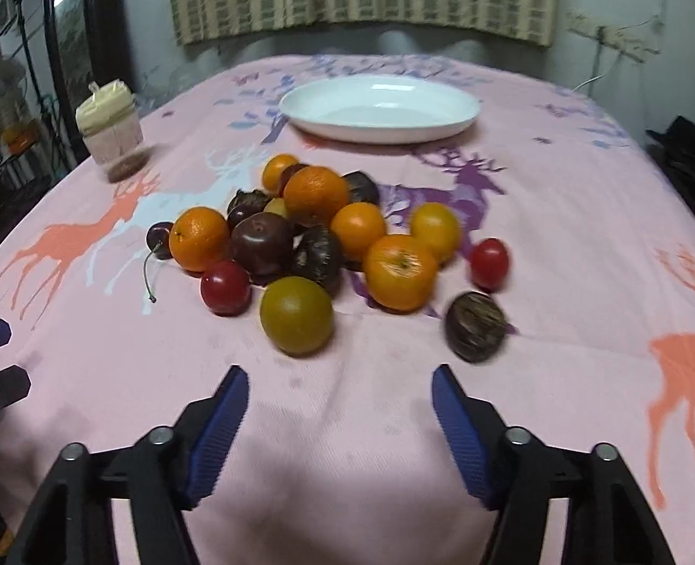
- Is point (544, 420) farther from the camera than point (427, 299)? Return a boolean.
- false
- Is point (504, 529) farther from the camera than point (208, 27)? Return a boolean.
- false
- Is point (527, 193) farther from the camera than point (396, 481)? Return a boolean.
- true
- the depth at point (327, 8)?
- 29.9 inches
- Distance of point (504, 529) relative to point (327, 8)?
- 45.4 inches
